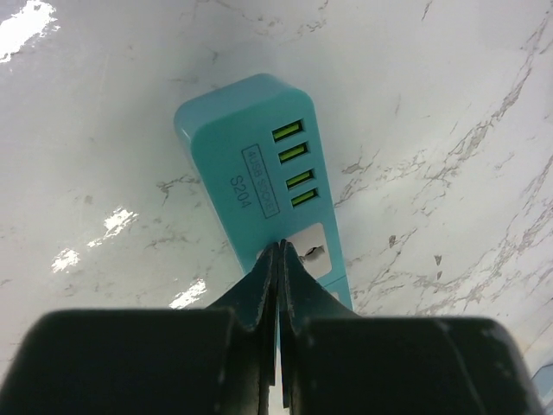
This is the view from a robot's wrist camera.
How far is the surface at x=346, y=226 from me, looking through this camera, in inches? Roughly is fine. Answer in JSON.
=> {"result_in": 8}
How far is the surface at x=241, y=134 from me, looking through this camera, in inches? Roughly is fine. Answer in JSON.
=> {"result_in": 5}
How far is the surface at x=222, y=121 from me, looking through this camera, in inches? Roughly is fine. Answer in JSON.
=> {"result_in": 4}
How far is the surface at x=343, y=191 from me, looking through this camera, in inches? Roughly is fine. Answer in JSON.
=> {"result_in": 8}
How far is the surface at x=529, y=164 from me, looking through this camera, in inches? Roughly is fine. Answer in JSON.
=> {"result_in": 10}
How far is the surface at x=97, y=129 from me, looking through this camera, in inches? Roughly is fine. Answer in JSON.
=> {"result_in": 5}
